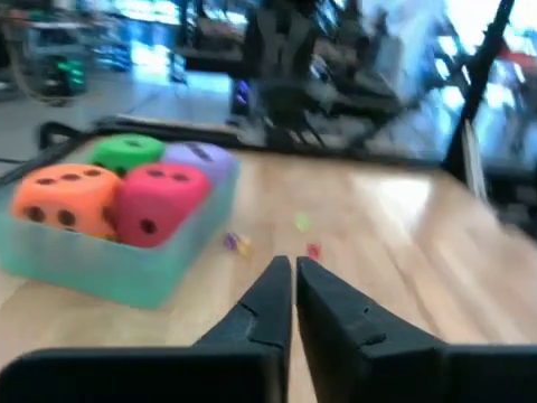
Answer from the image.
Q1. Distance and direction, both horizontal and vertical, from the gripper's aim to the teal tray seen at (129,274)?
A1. Left: 11.8 centimetres; down: 10.1 centimetres

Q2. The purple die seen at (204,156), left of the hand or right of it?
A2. Left

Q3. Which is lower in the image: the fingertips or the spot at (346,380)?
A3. The spot at (346,380)

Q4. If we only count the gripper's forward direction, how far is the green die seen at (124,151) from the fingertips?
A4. Approx. 32.4 centimetres

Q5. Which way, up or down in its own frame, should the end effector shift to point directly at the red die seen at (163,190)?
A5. Down

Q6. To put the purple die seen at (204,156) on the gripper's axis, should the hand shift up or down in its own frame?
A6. Down

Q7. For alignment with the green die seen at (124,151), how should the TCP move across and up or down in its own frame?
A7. Left: 16.8 centimetres; down: 3.0 centimetres

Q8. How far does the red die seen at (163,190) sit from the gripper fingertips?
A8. Approx. 25.2 centimetres

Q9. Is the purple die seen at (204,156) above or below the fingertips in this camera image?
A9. Above

